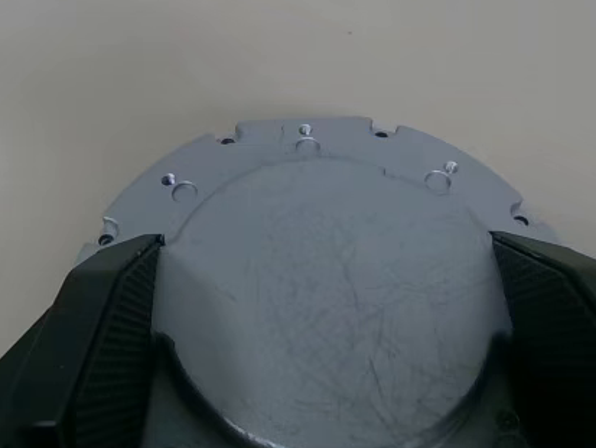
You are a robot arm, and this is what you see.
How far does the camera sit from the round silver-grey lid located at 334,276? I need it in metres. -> about 0.093 m
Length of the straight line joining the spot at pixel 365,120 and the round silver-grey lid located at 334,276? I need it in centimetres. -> about 3.8 cm
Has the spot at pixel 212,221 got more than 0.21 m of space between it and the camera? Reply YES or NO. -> NO
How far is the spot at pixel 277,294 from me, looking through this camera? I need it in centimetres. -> about 9.1 cm
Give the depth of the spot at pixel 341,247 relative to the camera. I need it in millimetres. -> about 96 mm
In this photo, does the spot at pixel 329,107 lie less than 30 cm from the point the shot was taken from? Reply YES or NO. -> YES
